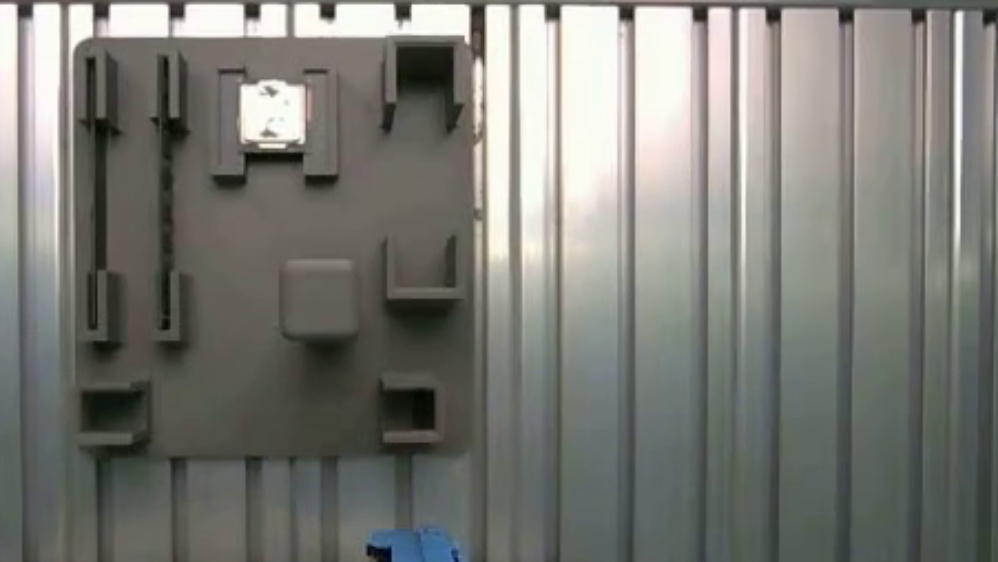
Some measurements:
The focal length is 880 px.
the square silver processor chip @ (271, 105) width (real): 1.3 inches
